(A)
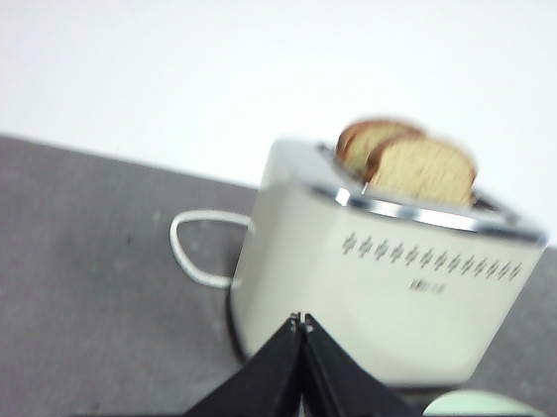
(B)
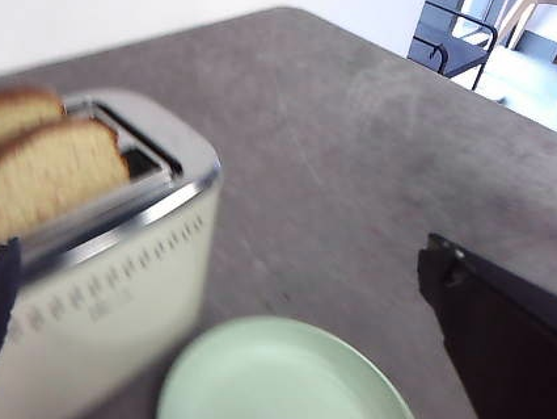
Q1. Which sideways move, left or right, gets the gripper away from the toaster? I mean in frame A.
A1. left

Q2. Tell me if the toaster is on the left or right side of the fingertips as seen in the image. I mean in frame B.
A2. left

